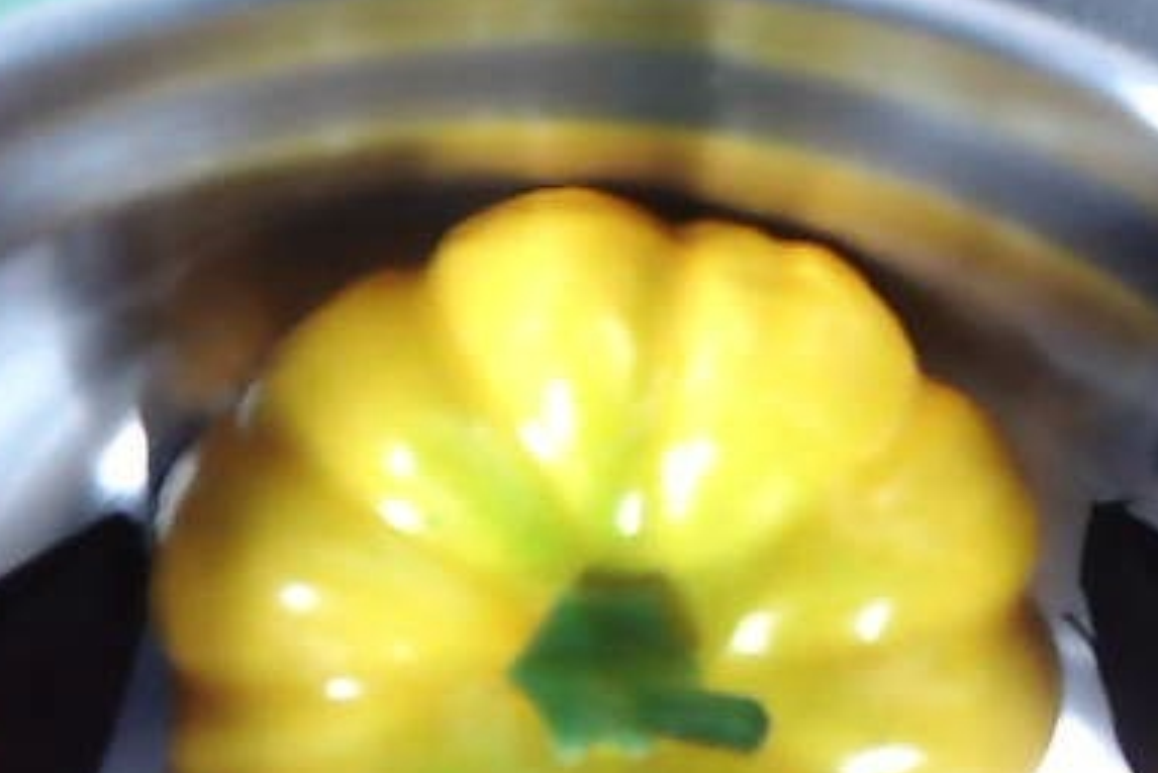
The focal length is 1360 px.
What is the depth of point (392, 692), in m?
0.100
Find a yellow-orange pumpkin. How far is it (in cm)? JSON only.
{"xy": [604, 568], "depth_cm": 10.1}
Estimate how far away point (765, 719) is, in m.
0.101
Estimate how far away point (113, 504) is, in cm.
12.8
